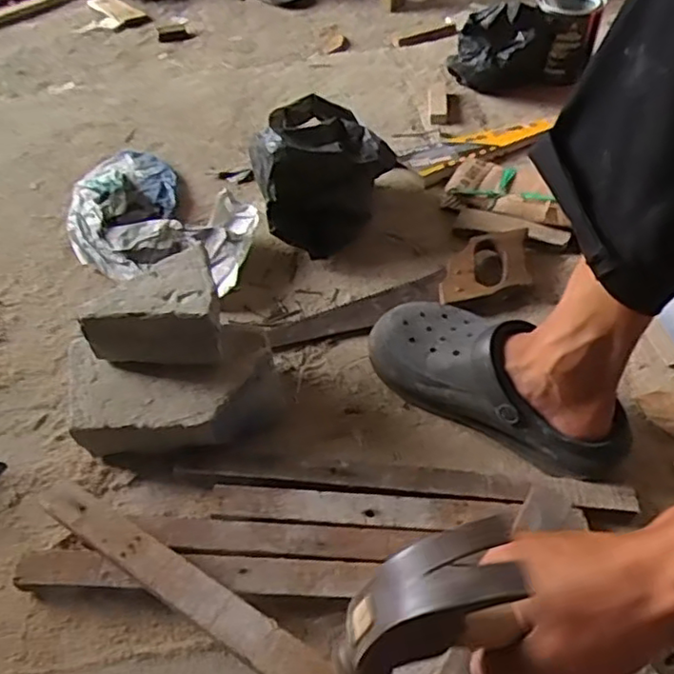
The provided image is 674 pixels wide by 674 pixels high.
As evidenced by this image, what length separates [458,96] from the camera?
3.506ft

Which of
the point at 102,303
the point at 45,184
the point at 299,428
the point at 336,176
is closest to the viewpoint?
the point at 102,303

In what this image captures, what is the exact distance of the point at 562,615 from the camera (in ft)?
0.97

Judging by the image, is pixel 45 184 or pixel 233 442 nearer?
pixel 233 442

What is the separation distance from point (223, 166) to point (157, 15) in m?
0.62

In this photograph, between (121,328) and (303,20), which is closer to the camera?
(121,328)

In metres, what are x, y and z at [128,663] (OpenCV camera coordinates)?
(-0.173, 0.271, 0.534)

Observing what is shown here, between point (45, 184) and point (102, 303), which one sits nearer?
point (102, 303)

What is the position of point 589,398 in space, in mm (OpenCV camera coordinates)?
(222, 54, 565)

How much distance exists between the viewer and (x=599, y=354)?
0.54 metres

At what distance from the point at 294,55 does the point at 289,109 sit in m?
0.45

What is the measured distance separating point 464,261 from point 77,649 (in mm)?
575

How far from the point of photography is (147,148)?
1.01 meters

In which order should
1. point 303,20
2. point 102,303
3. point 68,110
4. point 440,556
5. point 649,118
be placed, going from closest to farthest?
point 440,556 < point 649,118 < point 102,303 < point 68,110 < point 303,20

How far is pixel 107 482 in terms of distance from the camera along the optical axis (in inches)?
25.29

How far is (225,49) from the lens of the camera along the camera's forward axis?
1.27 meters

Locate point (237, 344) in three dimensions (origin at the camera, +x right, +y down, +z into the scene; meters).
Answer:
(-0.099, 0.007, 0.640)

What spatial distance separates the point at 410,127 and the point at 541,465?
2.062 feet

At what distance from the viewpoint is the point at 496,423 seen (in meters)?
0.62

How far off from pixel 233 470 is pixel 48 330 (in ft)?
1.07

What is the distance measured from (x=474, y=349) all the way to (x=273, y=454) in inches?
8.77

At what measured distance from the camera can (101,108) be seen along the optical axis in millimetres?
1101

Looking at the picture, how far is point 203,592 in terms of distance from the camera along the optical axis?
48.4cm
